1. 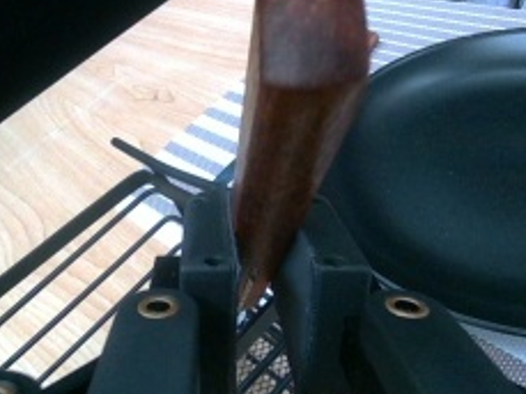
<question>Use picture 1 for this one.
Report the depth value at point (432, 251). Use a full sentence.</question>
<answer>Point (432, 251) appears at a camera distance of 25.7 centimeters.</answer>
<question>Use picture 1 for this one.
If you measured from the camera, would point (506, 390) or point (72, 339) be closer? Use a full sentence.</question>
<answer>Comparing how far point (506, 390) and point (72, 339) are from the camera, the nearer is point (506, 390).</answer>
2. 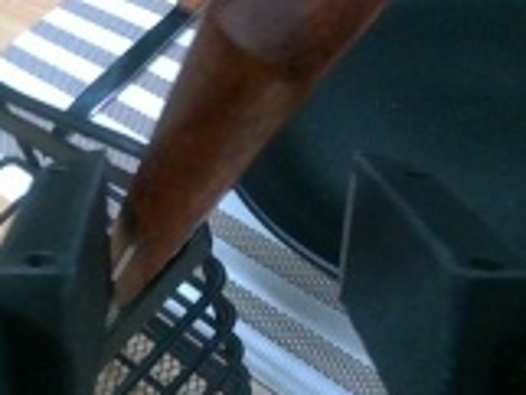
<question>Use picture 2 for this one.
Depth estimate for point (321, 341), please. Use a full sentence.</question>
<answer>The distance between the lens and point (321, 341) is 25.2 centimeters.</answer>
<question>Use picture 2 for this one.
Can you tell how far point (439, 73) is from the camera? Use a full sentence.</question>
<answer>Measured from the camera, point (439, 73) is 31.0 centimeters away.</answer>
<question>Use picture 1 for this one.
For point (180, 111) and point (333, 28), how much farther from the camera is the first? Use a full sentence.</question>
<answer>The difference in camera distance, point (180, 111) minus point (333, 28), is 36.0 centimeters.</answer>
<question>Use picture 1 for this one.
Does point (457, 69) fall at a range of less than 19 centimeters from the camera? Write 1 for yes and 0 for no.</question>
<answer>0</answer>
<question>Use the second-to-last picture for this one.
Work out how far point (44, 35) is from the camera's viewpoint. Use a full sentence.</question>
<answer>The distance from the camera to point (44, 35) is 106.4 centimeters.</answer>
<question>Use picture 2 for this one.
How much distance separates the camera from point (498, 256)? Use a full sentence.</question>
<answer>Point (498, 256) sits 7.8 centimeters from the camera.</answer>
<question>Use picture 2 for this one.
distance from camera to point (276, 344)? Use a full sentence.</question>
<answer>Point (276, 344) is at a depth of 25.2 centimeters.</answer>
